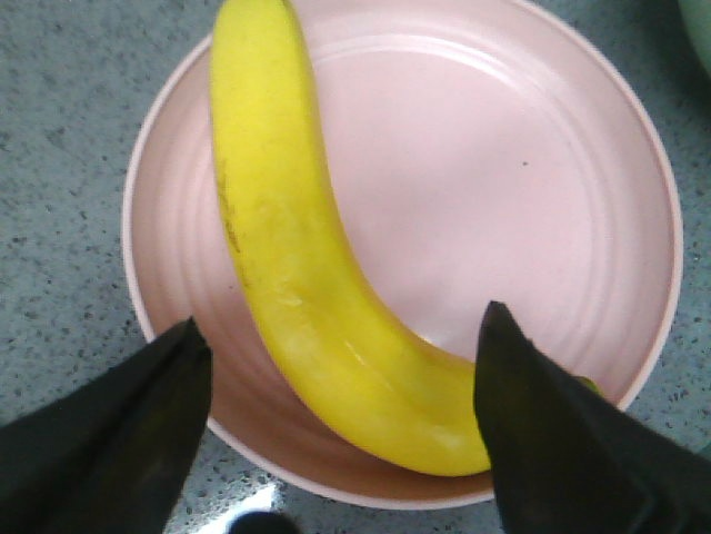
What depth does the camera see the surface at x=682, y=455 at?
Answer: 0.071 meters
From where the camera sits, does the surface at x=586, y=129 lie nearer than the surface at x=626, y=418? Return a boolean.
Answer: False
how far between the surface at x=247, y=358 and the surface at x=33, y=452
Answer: 0.124 meters
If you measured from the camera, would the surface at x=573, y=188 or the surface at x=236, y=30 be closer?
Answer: The surface at x=236, y=30
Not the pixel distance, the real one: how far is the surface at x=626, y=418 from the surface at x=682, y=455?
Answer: 0.009 meters
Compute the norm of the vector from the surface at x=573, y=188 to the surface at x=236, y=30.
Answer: 0.140 meters
